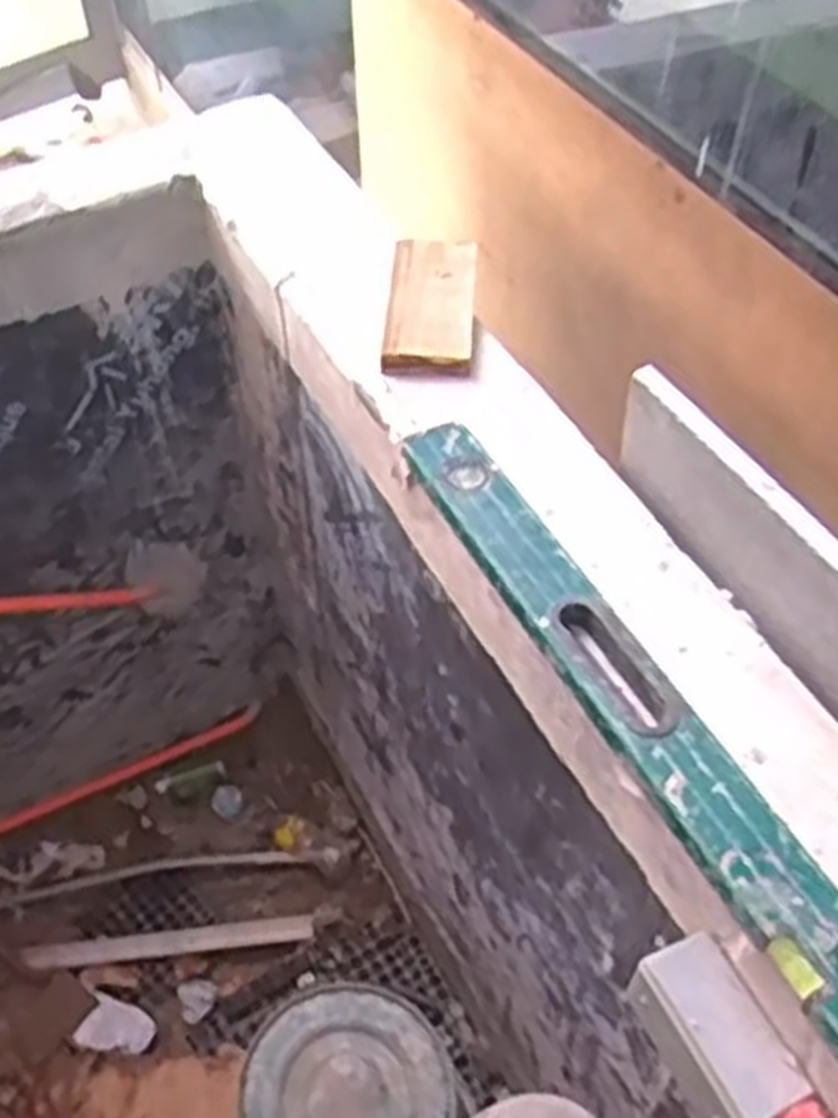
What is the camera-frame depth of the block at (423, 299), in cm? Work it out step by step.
Edge pixels: (430, 240), (430, 372)
Physical span across the line of sight ≈ 12.5 cm
Span in the image = 372 - 240 = 132 px
Focal length ≈ 1140 px
Depth = focal length · physical span / span in the image = 1140 · 12.5 / 132 = 108.0 cm
